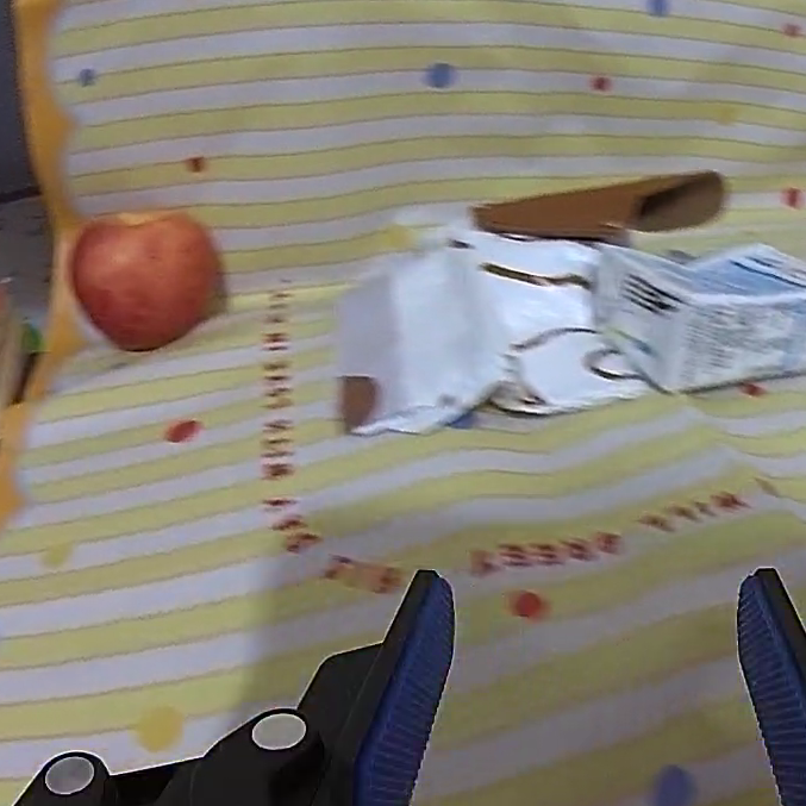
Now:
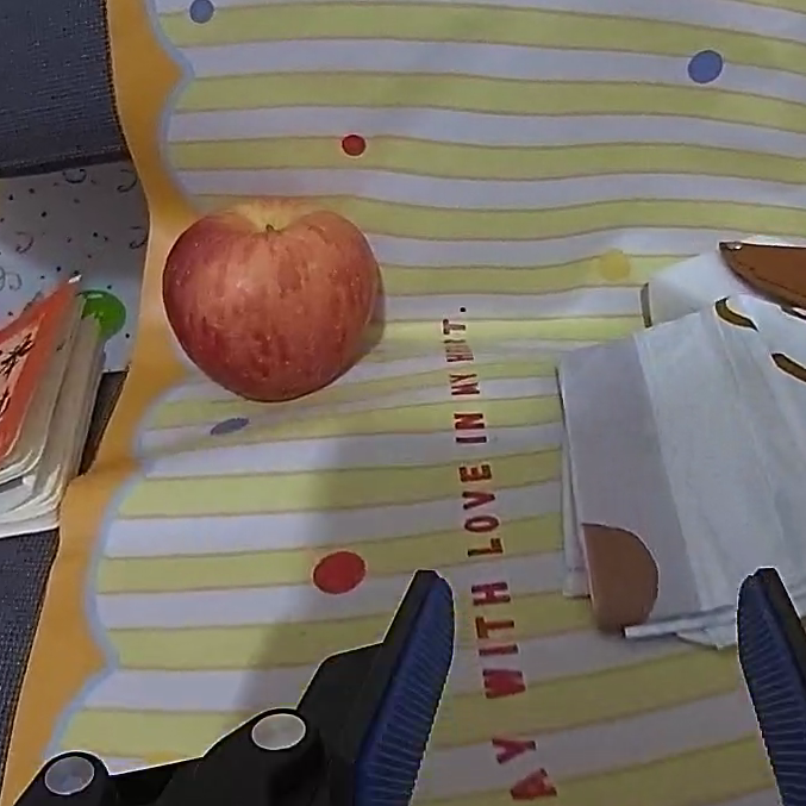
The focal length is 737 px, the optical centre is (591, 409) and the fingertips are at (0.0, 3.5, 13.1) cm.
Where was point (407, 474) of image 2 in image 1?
[231, 372]
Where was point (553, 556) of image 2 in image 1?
[322, 402]
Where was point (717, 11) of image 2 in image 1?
[444, 33]
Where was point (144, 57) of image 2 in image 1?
[48, 114]
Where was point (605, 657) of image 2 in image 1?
[345, 449]
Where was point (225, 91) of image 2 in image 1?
[105, 134]
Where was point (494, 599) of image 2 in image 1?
[281, 428]
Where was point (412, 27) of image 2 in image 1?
[228, 75]
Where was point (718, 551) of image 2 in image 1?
[424, 383]
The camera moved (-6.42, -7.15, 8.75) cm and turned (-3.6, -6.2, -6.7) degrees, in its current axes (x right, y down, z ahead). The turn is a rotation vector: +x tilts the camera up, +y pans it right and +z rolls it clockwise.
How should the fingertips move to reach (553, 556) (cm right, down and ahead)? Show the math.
Match in image 1: (322, 402)
Lens distortion: small
Corrected for the turn = (322, 402) rotated by (3.6, 6.2, 6.7) degrees = (413, 331)
Shift in y = 331 - 556 = -225 px
Pixels from centre = 331 - 409 = -78 px
Depth = (focal length × move down - pixels from centre × move ahead) / shift = (737 × (-7.15) - (-78) × 8.75) / (-225) = (-5269.55 - (-682.5)) / (-225) = -4587.05 / (-225) = 20.4 cm
Right of the camera = (x - centre x) × depth / focal length = (553 - 591) × 20.4 / 737 = -1.1 cm
Down from the camera = (y - centre y) × depth / focal length = (556 - 409) × 20.4 / 737 = 4.1 cm
From the fingertips = (right, down, depth) - fingertips = (-1.1, 4.1, 20.4) - (0.0, 3.5, 13.1) = (-1.1, 0.6, 7.3) cm
Would closing now pinch that exact spot? no
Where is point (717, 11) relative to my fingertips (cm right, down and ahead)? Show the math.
Match in image 1: (444, 33)
Lens distortion: too large to triangulate
Estimated depth ≈ 25.0 cm
Right of the camera ≈ 4.8 cm
Down from the camera ≈ -15.3 cm
From the fingertips = (right, down, depth) - fingertips = (4.8, -15.3, 25.0) - (0.0, 3.5, 13.1) = (4.8, -18.8, 11.9) cm
Would closing now pinch that exact spot? no
